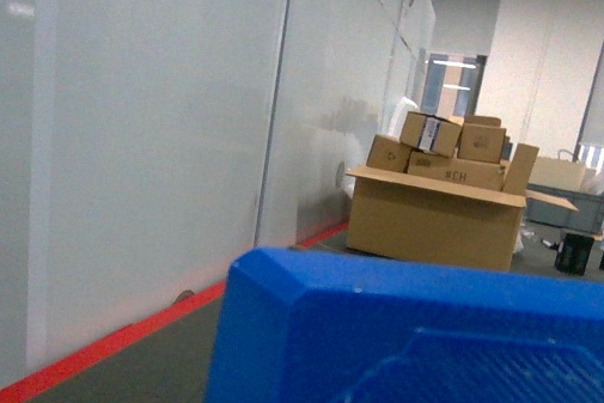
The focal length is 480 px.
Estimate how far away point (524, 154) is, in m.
1.31
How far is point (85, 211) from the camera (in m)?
0.67
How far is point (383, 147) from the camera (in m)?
1.48
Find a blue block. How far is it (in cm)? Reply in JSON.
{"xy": [311, 322], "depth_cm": 7.0}
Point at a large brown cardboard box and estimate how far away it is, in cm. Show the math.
Pixel: (389, 154)
Opposite edges: (370, 148), (408, 161)
Span in pixels = √((408 - 370)² + (161 - 148)²) = 40 px
Real span ≈ 12.4 cm
Depth = focal length × real span / span in pixels = 480 × 12.4 / 40 = 148.8 cm
